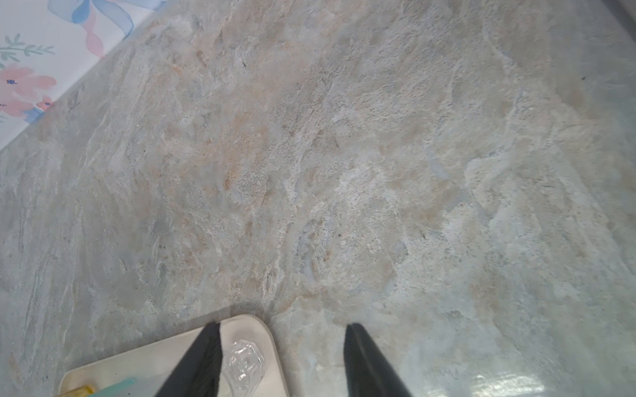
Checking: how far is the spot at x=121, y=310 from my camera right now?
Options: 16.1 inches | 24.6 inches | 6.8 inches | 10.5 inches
16.1 inches
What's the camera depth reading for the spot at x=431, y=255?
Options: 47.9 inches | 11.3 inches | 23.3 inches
11.3 inches
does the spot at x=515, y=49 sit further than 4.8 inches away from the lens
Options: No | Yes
Yes
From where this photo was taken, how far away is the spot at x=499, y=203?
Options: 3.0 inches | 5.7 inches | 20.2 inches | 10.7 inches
10.7 inches
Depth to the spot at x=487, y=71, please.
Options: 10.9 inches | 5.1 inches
10.9 inches
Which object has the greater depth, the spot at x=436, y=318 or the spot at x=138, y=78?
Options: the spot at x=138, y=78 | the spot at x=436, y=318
the spot at x=138, y=78
